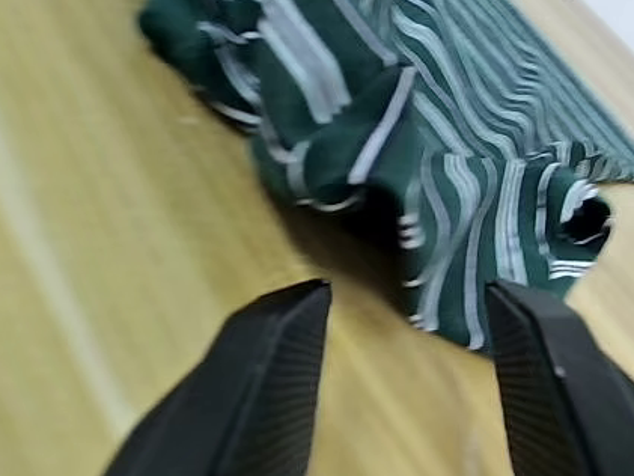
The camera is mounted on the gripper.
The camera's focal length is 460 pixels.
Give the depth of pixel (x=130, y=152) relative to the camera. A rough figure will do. ~0.13 m
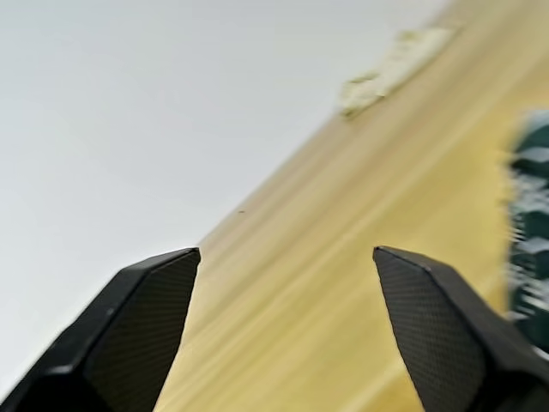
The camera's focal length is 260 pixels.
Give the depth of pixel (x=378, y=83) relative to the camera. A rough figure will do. ~0.45 m
